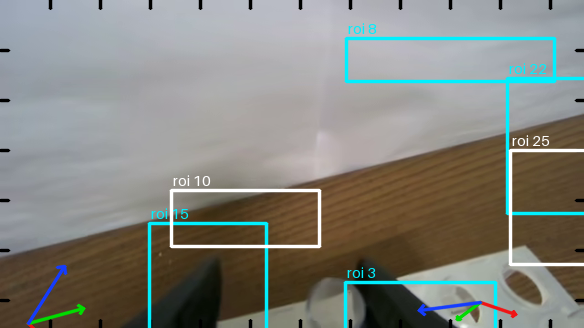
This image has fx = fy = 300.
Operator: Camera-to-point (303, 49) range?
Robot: That's 196mm.
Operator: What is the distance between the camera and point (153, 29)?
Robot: I'd estimate 162mm.
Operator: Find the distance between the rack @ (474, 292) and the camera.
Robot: Estimated at 126mm.
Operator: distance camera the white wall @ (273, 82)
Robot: 207mm from the camera.
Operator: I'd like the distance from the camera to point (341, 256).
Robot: 239mm.
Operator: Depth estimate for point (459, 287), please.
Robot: Estimated at 128mm.
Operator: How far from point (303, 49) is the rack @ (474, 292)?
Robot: 164mm or so.
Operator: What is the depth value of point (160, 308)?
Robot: Close to 64mm.
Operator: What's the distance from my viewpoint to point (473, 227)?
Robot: Looks like 253mm.
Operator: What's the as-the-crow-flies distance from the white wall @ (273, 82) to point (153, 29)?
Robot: approx 80mm
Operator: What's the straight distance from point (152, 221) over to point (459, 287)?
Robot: About 243mm.
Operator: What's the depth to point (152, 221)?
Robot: It's 269mm away.
